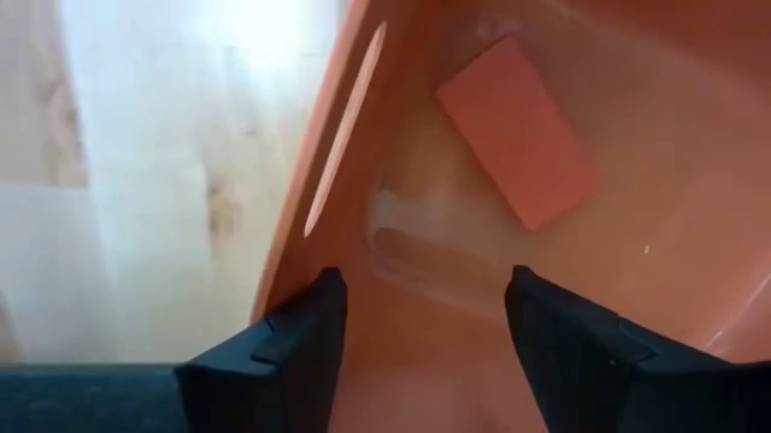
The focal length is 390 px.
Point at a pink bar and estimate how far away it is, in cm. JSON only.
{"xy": [518, 130], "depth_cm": 13.8}
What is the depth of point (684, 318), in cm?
17.2
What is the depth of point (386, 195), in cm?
14.9
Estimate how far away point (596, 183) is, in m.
0.147
